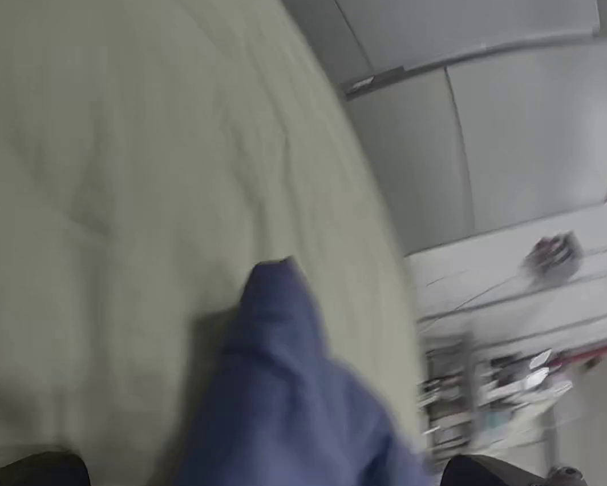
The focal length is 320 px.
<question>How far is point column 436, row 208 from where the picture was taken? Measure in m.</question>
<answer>Around 1.843 meters</answer>
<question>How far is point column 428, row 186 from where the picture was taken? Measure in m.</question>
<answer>Around 1.725 meters</answer>
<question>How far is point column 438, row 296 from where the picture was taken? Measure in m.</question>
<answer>Around 2.570 meters</answer>
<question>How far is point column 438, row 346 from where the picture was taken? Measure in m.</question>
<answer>Around 2.678 meters</answer>
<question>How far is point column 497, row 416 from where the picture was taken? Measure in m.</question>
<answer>Around 2.335 meters</answer>
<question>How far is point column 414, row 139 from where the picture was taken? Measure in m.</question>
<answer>Around 1.519 meters</answer>
